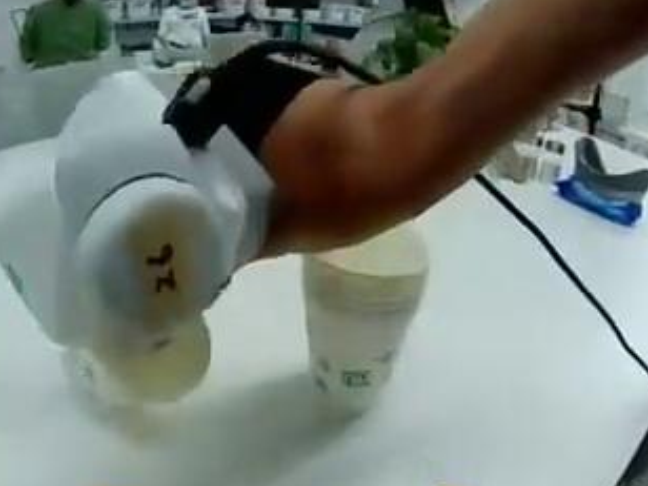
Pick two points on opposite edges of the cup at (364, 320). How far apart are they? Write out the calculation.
Actual size ≈ 6.1 cm
Edges: (308, 325), (413, 316)
Apparent size = sqrt((413 - 308)^2 + (325 - 316)^2) = 105 px
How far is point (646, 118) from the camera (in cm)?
344.9
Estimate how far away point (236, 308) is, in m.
0.384
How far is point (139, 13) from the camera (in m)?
3.906
